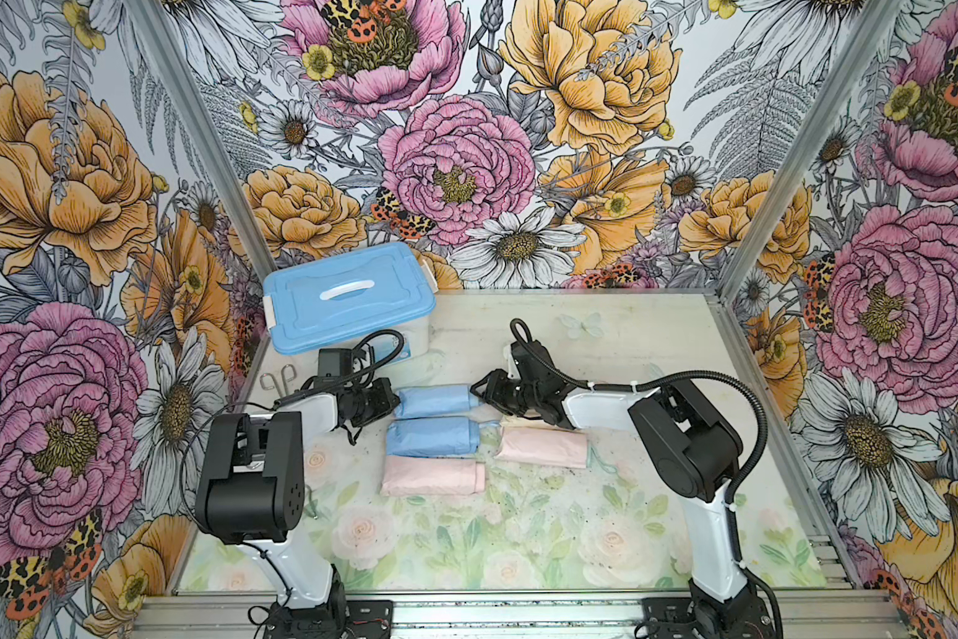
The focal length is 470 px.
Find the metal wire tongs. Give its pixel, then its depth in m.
(287, 365), 1.079 m
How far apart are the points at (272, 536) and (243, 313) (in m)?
0.75
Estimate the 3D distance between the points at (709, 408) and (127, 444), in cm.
86.6
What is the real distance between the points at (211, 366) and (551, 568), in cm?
78.0
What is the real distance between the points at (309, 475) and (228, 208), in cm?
60.5
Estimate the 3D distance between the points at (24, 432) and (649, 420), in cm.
76.5
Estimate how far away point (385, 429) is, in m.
0.96
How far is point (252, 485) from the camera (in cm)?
49.3
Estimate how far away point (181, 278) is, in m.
0.88
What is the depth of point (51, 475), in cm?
61.5
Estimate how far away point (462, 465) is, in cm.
89.6
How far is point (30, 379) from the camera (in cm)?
58.5
